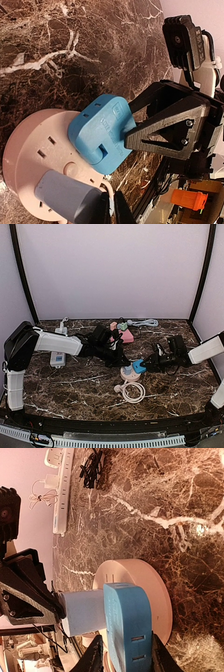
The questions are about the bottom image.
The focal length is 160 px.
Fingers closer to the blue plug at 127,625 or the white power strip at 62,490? blue plug
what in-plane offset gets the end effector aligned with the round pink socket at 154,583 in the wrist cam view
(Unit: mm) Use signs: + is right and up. [22, 17]
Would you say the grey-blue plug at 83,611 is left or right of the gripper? left
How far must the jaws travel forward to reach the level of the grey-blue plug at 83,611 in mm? 41
